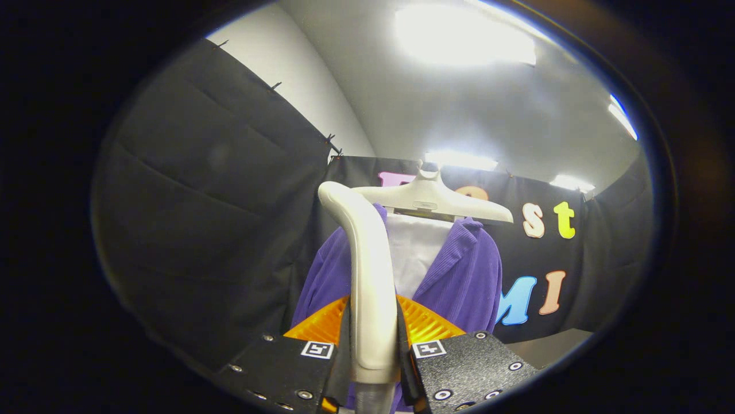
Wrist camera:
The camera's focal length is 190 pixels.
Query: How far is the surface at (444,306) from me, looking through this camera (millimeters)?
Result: approx. 250 mm
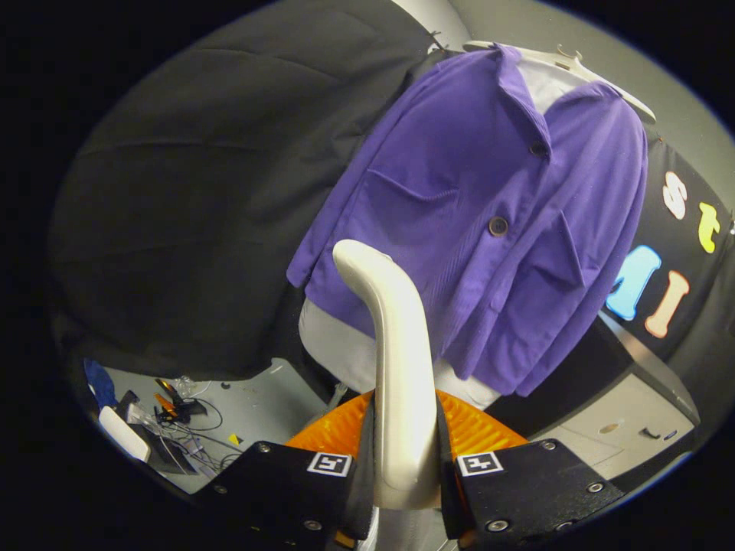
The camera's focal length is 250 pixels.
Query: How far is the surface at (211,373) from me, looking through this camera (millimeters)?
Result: approx. 889 mm
